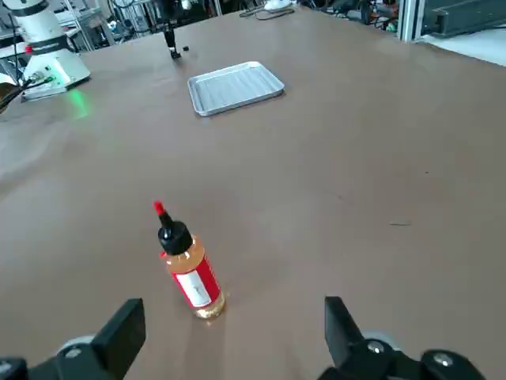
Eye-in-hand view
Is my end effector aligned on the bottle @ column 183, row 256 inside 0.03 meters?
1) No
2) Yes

1

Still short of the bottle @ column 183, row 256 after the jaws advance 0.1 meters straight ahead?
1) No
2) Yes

1

